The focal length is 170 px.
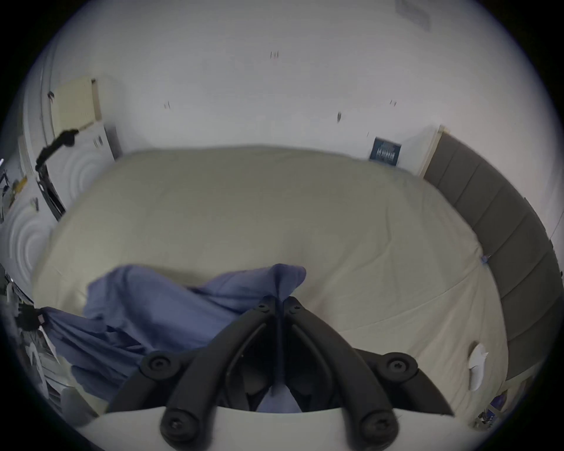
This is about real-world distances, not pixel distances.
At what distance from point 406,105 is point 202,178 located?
1.030 metres

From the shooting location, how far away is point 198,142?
841 mm

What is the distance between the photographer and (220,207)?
42.3cm

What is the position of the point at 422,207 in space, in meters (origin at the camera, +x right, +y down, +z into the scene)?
(0.523, -0.068, 0.476)

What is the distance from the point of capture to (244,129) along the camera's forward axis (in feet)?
2.563

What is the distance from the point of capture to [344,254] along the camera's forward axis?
0.339 m

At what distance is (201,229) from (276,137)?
0.667m

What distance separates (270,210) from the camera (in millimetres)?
425

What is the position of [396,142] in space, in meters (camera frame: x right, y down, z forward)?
(0.638, -0.464, 0.713)

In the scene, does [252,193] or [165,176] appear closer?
[252,193]

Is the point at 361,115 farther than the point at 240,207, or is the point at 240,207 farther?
the point at 361,115

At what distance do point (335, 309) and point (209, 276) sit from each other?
237 mm

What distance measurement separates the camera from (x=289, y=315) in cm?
8.4

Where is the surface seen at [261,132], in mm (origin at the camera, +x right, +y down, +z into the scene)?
(-111, -494, 790)

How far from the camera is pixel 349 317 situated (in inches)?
9.77

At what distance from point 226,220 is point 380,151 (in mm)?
877

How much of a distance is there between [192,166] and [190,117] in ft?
1.379

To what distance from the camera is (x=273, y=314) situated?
86mm

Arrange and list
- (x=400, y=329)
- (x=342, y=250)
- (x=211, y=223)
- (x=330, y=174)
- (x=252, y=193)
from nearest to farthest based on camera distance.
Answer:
(x=400, y=329) → (x=342, y=250) → (x=211, y=223) → (x=252, y=193) → (x=330, y=174)

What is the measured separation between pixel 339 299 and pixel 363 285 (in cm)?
6.1

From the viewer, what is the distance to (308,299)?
27.1cm

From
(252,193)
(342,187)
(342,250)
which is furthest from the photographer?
(342,187)

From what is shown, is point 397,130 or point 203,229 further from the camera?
point 397,130
